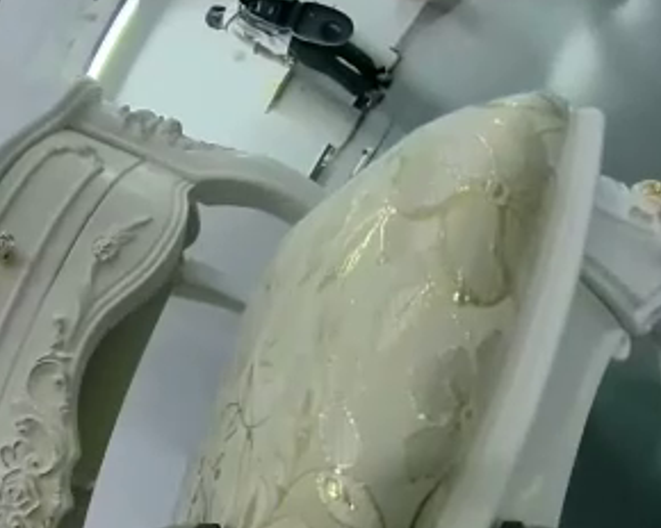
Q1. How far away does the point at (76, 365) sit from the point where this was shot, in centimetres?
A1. Estimated at 28.4 cm.

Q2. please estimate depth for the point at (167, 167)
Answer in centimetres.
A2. The depth is 43.7 cm.

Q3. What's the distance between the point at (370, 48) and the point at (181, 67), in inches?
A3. About 68.0 in apart.

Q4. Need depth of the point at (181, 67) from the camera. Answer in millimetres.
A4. Roughly 3165 mm.

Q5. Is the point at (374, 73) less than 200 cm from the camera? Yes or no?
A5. no

